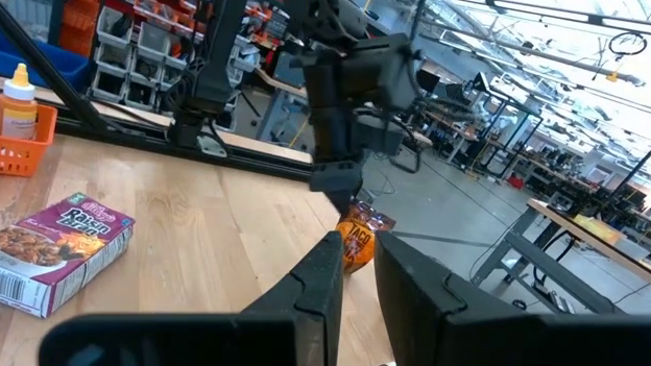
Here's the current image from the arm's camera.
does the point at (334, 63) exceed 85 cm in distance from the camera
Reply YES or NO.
NO

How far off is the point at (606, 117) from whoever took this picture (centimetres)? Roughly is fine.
437 cm

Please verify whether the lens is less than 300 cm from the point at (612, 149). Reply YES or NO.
NO

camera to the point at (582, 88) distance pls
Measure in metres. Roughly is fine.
4.48 m

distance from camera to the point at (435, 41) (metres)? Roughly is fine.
5.09 m

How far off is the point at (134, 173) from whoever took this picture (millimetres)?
519 mm

